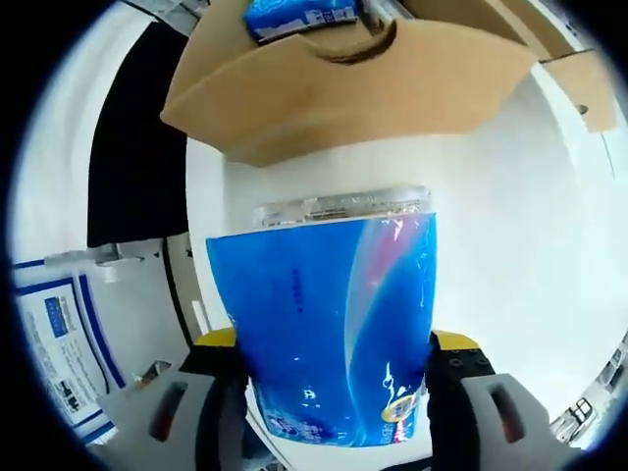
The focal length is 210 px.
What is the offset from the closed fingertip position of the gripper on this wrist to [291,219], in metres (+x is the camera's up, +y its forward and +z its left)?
(0.070, 0.009, 0.035)

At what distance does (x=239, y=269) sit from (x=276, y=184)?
3.43 inches

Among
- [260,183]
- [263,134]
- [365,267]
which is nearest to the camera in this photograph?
[365,267]

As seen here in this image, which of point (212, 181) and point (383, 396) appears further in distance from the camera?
point (212, 181)

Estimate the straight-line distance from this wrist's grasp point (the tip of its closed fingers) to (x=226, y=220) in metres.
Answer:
0.119

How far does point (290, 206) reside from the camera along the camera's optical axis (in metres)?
0.137

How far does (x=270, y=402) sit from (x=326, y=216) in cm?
11.2

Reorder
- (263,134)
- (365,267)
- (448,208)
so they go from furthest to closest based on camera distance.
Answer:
(448,208)
(263,134)
(365,267)

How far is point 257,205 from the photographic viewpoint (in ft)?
0.468

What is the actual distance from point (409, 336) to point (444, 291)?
7.1 cm

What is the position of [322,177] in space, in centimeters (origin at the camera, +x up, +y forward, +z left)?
(4.2, 13.1, 0.4)

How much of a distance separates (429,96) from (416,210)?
0.070 meters

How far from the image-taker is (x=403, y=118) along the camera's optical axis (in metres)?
0.089

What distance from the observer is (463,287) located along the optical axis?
0.378 feet

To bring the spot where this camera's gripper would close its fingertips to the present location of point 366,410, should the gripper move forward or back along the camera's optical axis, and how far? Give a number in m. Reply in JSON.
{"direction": "back", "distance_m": 0.061}

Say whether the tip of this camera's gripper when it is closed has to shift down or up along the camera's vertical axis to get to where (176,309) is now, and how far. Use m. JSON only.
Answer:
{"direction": "down", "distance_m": 0.494}

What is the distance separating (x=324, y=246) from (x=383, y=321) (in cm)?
3.2

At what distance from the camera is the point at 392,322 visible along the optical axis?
0.211 feet

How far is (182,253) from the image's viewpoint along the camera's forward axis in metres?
1.196

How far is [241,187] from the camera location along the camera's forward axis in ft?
0.476

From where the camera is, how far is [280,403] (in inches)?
2.79

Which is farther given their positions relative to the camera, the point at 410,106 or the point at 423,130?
the point at 423,130

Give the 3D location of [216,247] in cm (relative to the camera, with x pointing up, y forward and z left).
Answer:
(-0.3, 6.9, 4.1)

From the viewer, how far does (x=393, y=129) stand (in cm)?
10.3

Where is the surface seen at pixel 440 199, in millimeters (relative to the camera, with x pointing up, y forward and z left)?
(26, 116, -71)

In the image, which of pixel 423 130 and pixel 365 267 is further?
pixel 423 130

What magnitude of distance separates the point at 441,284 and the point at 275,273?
4.22 inches
